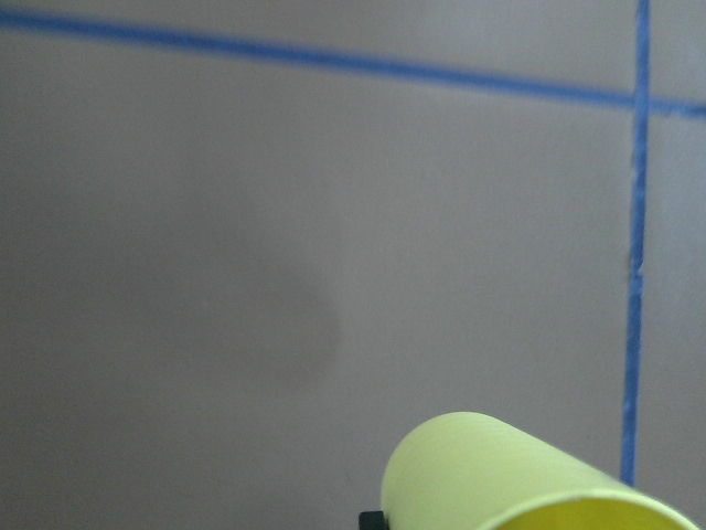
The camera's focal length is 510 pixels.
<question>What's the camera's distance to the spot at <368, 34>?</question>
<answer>13.5 in.</answer>
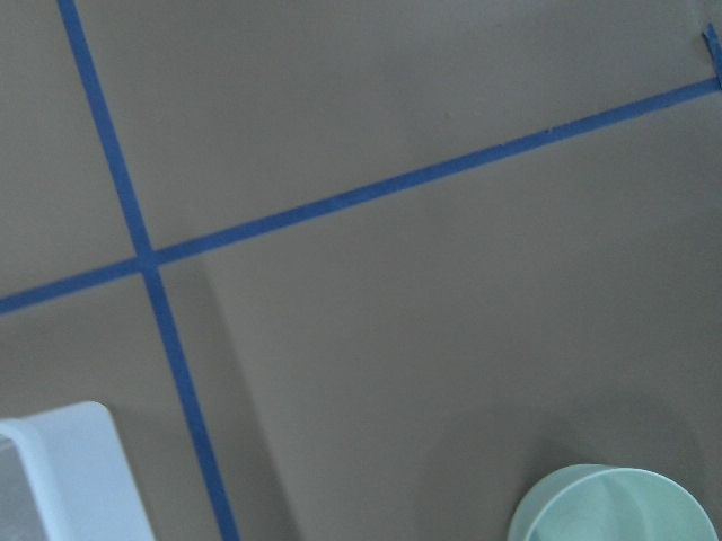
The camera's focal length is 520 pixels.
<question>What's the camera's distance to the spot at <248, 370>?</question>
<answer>12.5 in.</answer>
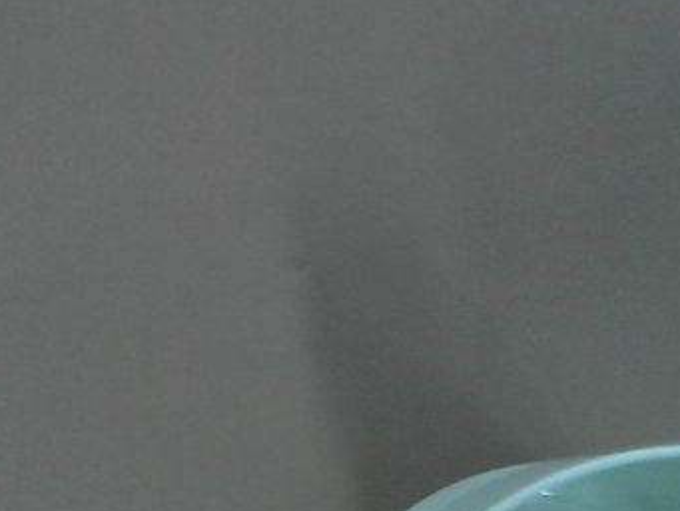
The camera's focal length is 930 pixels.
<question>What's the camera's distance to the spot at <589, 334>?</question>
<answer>10.5 in.</answer>
